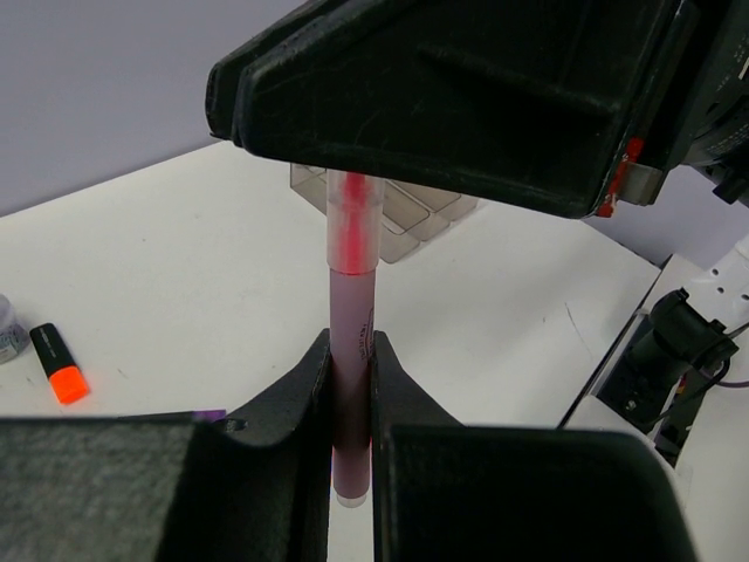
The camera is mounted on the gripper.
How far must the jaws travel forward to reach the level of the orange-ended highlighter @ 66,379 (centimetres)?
13.4 cm
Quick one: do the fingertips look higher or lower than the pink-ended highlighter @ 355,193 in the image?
Lower
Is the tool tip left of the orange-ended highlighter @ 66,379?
No
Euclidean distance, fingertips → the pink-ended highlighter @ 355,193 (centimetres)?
6.6 cm
